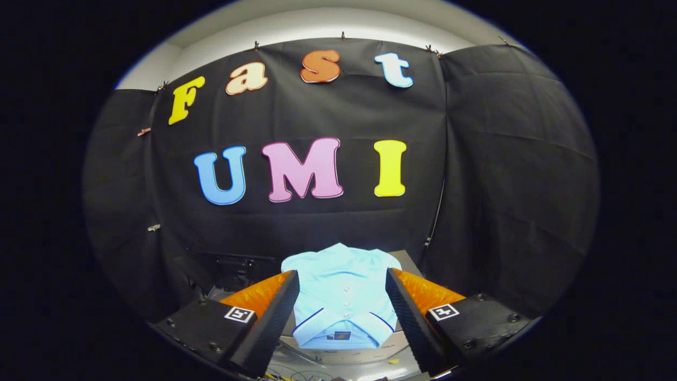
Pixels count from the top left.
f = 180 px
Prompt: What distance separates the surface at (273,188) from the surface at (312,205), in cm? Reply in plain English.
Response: Best guess: 21.1 cm.

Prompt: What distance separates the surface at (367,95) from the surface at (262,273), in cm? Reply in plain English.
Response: Best guess: 96.5 cm.

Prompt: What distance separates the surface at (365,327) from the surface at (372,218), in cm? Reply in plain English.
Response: Best guess: 70.1 cm.

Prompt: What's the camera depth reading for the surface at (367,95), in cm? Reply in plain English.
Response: It's about 72.5 cm away.

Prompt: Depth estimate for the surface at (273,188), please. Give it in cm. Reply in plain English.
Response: Its depth is about 82.2 cm.

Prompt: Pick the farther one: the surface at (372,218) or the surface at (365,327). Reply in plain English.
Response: The surface at (372,218) is more distant.

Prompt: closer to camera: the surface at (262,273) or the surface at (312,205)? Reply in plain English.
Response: Closer: the surface at (262,273)

